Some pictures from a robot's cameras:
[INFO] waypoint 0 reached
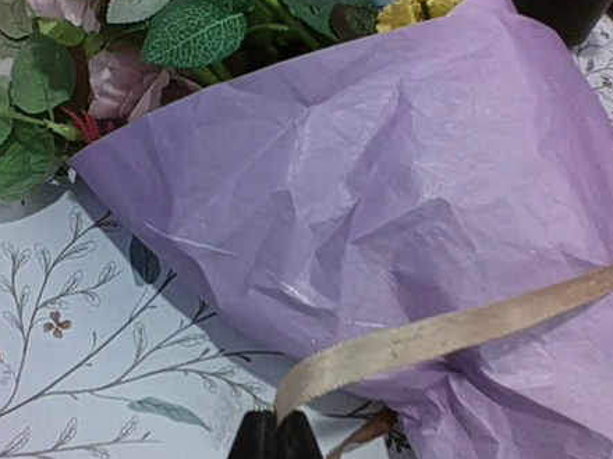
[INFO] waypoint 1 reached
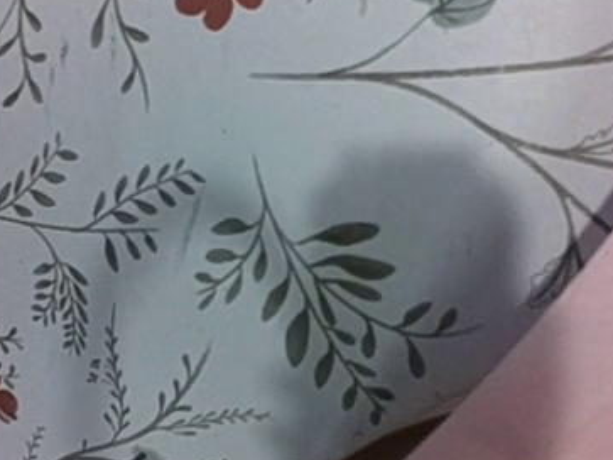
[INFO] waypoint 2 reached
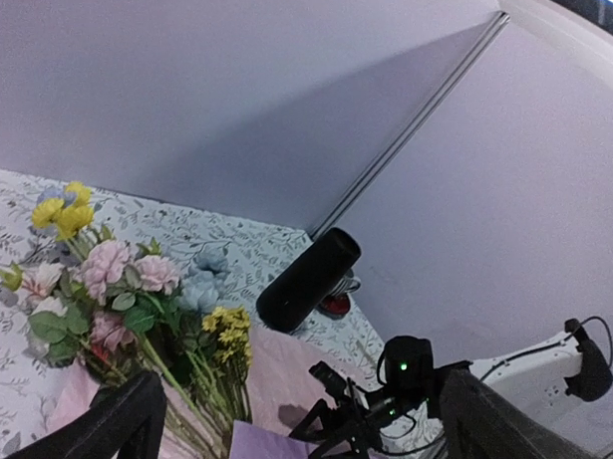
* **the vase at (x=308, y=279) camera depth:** 0.579 m
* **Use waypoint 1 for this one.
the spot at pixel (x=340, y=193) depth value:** 0.104 m
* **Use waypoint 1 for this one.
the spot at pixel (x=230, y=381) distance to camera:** 0.114 m
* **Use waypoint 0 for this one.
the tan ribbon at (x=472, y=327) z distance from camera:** 0.146 m
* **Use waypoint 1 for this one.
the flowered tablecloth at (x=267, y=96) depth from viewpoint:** 0.106 m
